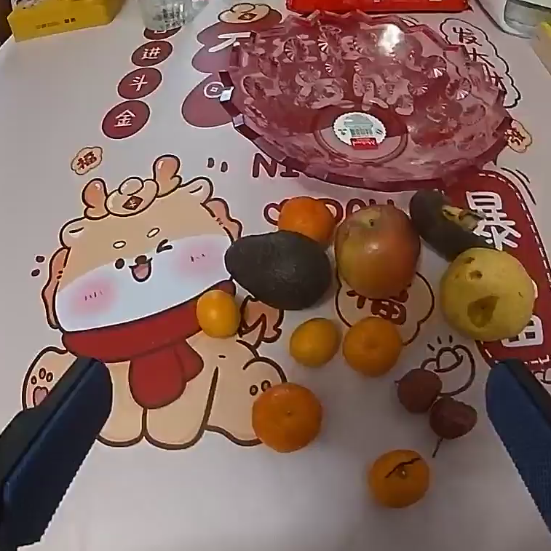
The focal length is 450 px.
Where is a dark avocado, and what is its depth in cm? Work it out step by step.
Location: (282, 268)
Edge pixels: (239, 239), (323, 294)
Apparent size = √((323 - 239)² + (294 - 239)²) = 100 px
Physical size ≈ 7.3 cm
Depth = focal length · physical size / apparent size = 450 · 7.3 / 100 = 32.9 cm
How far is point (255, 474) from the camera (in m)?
0.270
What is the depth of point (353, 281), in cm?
32.4
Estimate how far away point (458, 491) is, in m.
0.261
